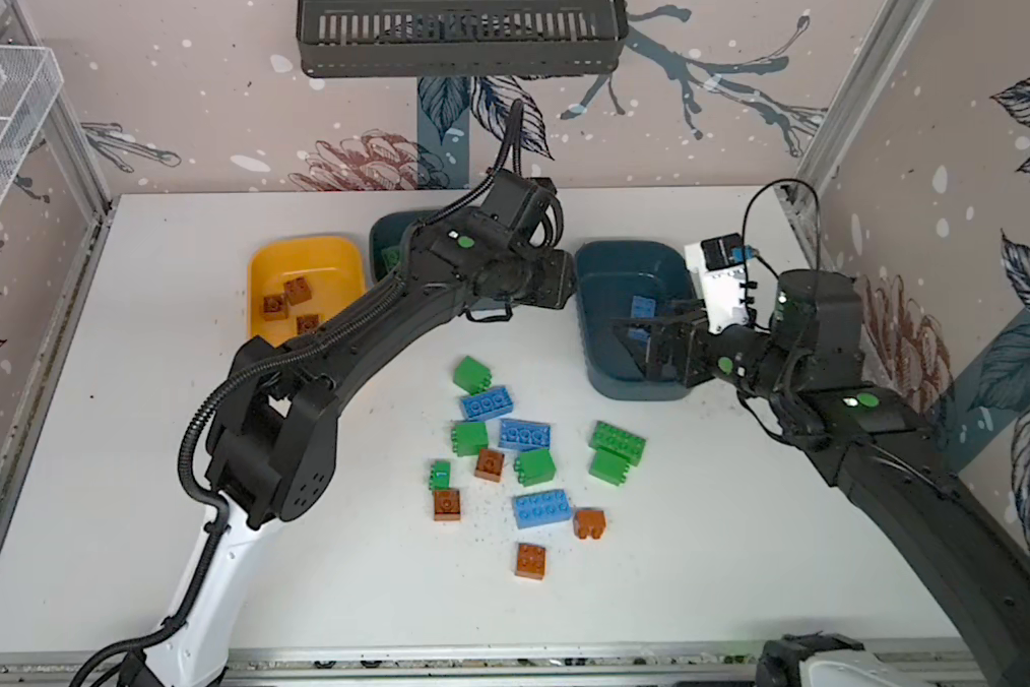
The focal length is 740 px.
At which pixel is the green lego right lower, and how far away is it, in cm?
(605, 464), 93.2 cm
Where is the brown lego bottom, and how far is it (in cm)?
(531, 560), 83.9 cm
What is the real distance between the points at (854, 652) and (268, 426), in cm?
54.7
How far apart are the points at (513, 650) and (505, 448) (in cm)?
23.1
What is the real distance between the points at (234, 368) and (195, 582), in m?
0.186
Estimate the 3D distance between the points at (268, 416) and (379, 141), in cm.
70.5
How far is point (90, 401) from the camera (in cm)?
101.3
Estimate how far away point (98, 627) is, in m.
0.818
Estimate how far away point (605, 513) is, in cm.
87.9
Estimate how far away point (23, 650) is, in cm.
88.8
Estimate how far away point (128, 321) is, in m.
1.087
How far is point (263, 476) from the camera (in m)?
0.570
